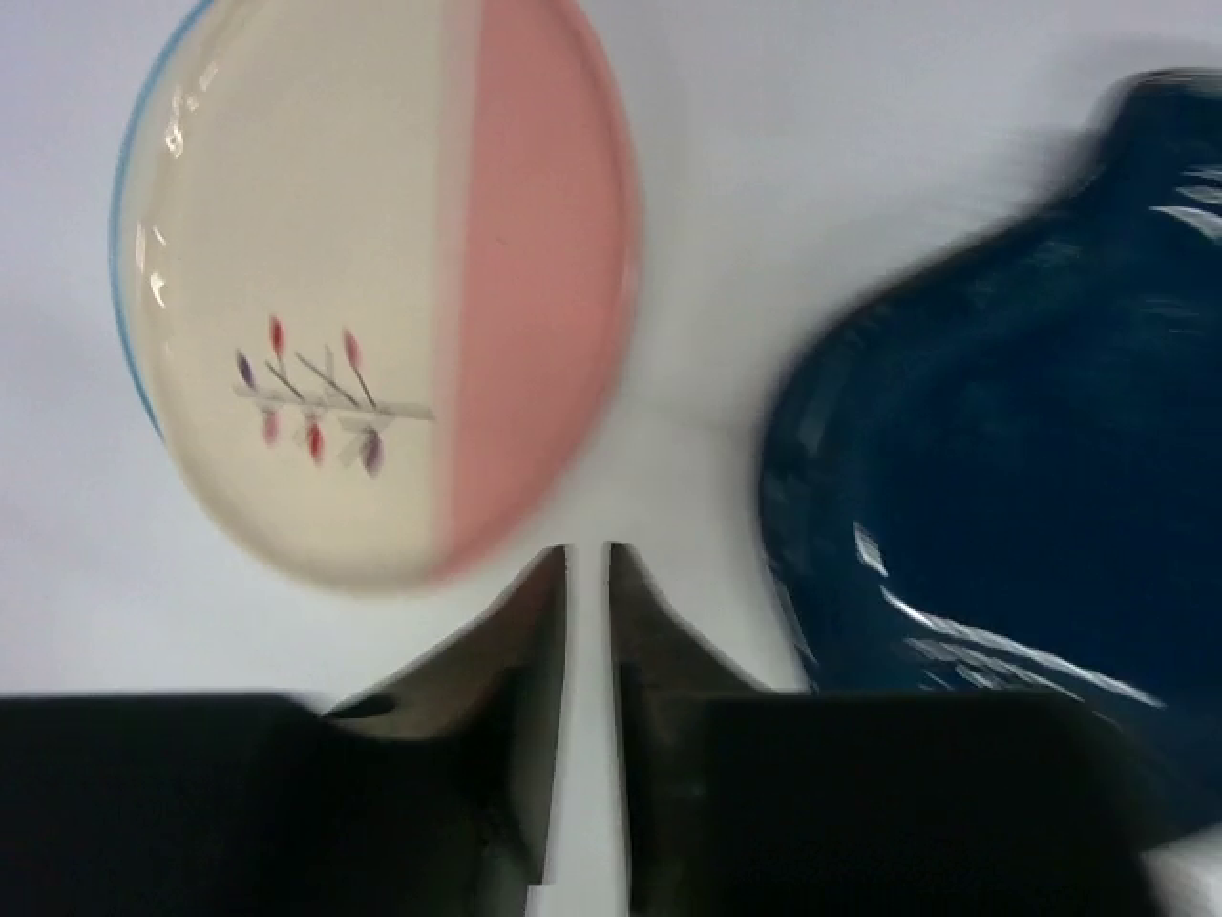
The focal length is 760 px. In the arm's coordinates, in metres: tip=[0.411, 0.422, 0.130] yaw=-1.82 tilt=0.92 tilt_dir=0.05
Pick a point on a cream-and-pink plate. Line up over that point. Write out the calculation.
Cream-and-pink plate: at (363, 287)
Going straight down, the gripper lands at: (700, 522)
Offset right in the picture ≈ -0.115 m
Offset up in the picture ≈ 0.079 m
Picture right, in the arm's axes = (cos(yaw), sin(yaw)) = (cos(-1.82), sin(-1.82)) = (-0.247, -0.969)
Picture up, in the arm's axes = (-sin(yaw), cos(yaw)) = (0.969, -0.247)
Move = offset right * picture right + offset up * picture up = -0.115 * (-0.247, -0.969) + 0.079 * (0.969, -0.247) = (0.105, 0.092) m
New position = tip + move = (0.411, 0.422) + (0.105, 0.092) = (0.516, 0.514) m
Length of the move = sqrt(0.105^2 + 0.092^2) = 0.140 m
Lined up to begin with (within 0.02 m)? 0.140 >= 0.02, so no
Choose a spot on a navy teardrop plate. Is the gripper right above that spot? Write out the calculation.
Navy teardrop plate: at (1012, 440)
Going straight down, the gripper lands at: (700, 522)
Offset right in the picture ≈ 0.085 m
Offset up in the picture ≈ 0.024 m
Picture right, in the arm's axes = (cos(yaw), sin(yaw)) = (cos(-1.82), sin(-1.82)) = (-0.247, -0.969)
Picture up, in the arm's axes = (-sin(yaw), cos(yaw)) = (0.969, -0.247)
Move = offset right * picture right + offset up * picture up = 0.085 * (-0.247, -0.969) + 0.024 * (0.969, -0.247) = (0.002, -0.088) m
New position = tip + move = (0.411, 0.422) + (0.002, -0.088) = (0.413, 0.334) m
Length of the move = sqrt(0.002^2 + (-0.088)^2) = 0.088 m
Lined up (within 0.02 m)? 0.088 >= 0.02, so no
